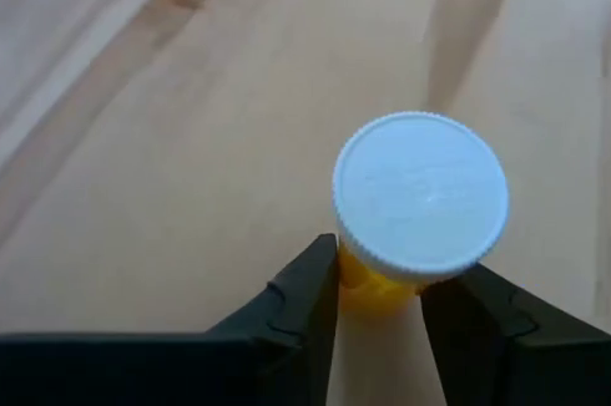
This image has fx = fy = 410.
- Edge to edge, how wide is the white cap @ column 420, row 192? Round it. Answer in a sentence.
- The white cap @ column 420, row 192 is roughly 3 cm across.
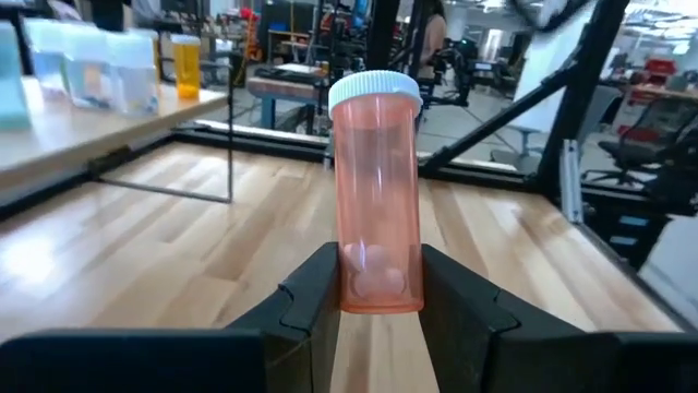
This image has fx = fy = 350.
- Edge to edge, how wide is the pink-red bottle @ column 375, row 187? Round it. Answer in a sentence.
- The pink-red bottle @ column 375, row 187 is roughly 2 cm across.
